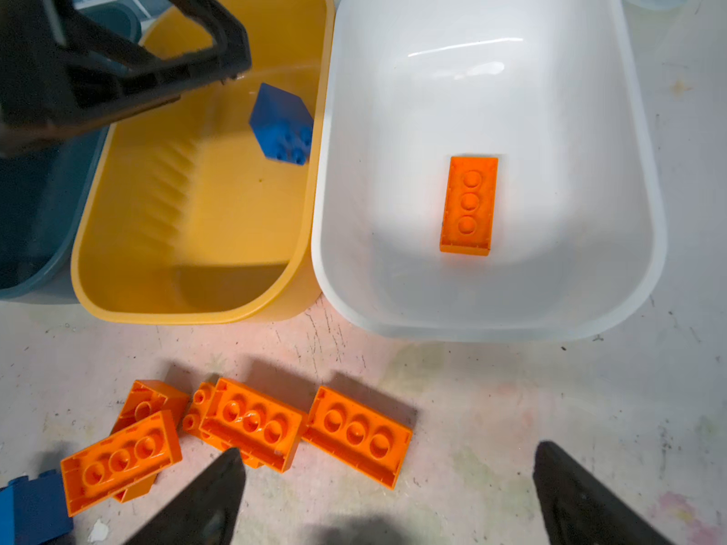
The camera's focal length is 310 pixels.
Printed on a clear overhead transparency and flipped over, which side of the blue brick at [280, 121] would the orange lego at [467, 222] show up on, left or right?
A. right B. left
B
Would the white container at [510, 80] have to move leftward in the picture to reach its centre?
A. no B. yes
B
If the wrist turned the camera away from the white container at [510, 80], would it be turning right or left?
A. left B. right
A
